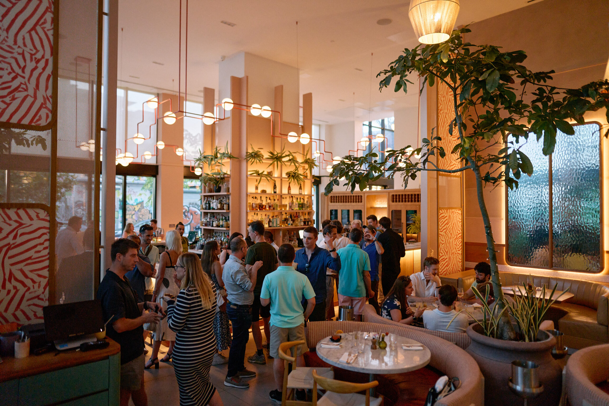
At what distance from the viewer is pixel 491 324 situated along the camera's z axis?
112 inches

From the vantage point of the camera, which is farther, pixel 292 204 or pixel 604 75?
pixel 292 204

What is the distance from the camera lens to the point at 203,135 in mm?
9555

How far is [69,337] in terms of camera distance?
2633 millimetres

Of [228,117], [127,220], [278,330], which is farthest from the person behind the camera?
[127,220]

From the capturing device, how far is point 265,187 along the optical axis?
9492mm

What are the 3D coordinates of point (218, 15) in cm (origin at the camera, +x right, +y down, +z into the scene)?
(-162, -353, 750)

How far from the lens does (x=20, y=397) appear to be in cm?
226

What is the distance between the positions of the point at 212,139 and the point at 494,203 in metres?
6.39

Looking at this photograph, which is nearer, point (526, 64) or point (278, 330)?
point (278, 330)

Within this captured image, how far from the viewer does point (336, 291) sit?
23.2ft

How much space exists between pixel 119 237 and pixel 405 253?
29.0 feet

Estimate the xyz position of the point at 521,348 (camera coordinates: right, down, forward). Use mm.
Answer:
(1386, 928, 2539)

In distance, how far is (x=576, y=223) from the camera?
6617mm

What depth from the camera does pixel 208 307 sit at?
3.14 m

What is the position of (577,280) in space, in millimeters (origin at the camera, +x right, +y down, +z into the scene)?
(4315, 1223, 6301)

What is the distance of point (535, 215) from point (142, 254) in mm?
6491

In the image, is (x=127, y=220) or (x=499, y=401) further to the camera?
(x=127, y=220)

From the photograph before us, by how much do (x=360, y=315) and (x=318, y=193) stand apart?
1251 centimetres

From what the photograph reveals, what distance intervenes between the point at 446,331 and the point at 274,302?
5.22ft

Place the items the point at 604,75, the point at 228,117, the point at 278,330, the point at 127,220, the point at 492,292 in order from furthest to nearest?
the point at 127,220
the point at 228,117
the point at 604,75
the point at 492,292
the point at 278,330

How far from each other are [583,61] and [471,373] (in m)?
6.13

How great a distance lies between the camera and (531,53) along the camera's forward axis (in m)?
6.95
